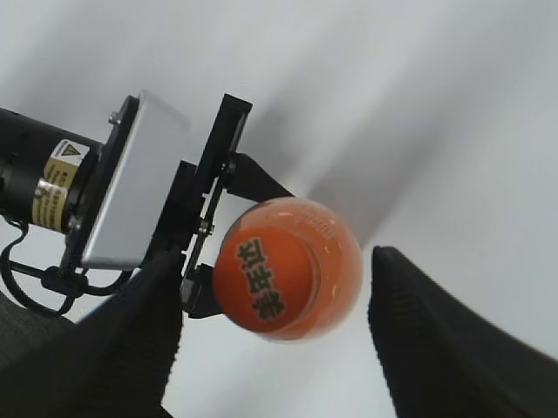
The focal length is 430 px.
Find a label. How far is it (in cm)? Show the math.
Pixel: (68, 154)
Edges: (42, 227), (72, 141)
Span in pixels = √((72 − 42)² + (227 − 141)²) = 91 px
Actual span ≈ 5.1 cm
Distance = focal length × actual span ÷ span in pixels = 430 × 5.1 ÷ 91 = 24.1 cm
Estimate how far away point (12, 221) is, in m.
0.251
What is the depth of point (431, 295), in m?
0.091
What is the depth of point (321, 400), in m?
0.349
